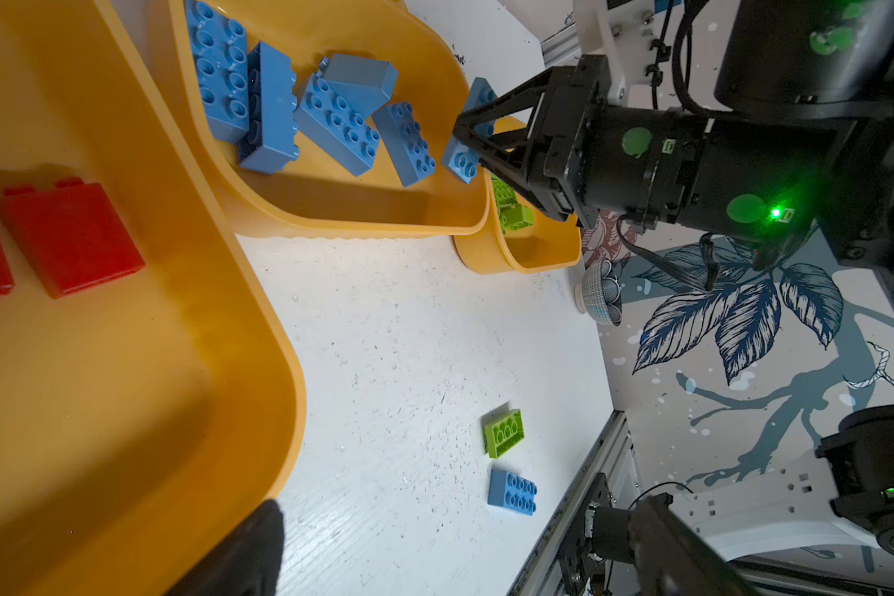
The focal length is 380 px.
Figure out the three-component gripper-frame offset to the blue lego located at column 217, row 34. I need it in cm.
It needs 13.3 cm left, 11.6 cm up and 19.5 cm forward.
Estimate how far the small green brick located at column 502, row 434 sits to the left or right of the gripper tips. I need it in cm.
Should be 5.3 cm right.
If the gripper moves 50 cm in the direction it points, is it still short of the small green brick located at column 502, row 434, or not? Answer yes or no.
no
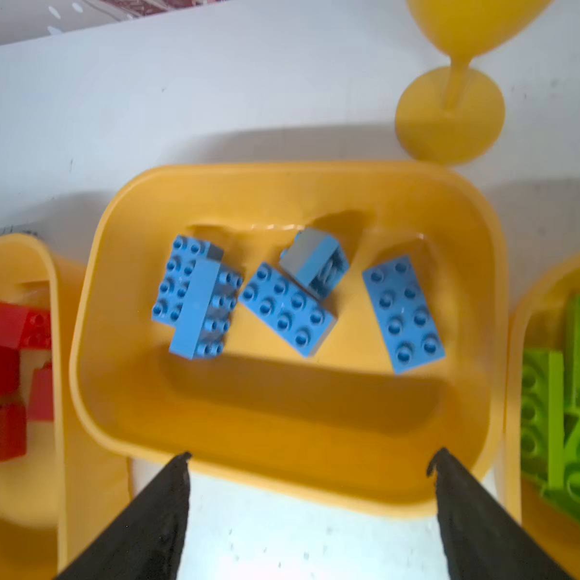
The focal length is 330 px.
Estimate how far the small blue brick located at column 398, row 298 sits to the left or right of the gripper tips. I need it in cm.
Should be 5.5 cm right.
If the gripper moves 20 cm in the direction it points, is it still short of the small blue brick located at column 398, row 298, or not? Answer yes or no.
no
